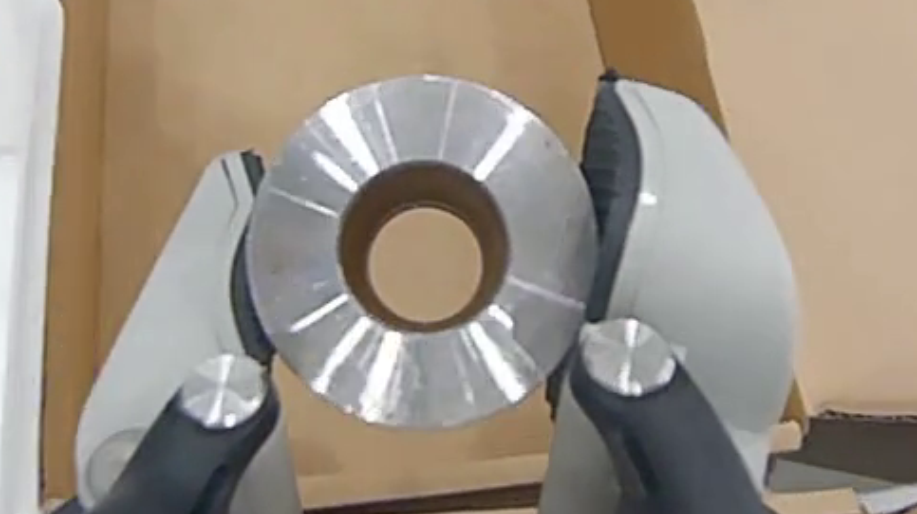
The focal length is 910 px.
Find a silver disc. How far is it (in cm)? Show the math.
Location: (407, 143)
Opposite edges: (421, 76), (421, 427)
Span in the image = 427 - 76 = 351 px
Real span ≈ 4.3 cm
Distance from the camera = focal length × real span / span in the image = 910 × 4.3 / 351 = 11.1 cm
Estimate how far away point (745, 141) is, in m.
0.306
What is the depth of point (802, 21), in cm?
36.1
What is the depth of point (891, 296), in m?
0.313
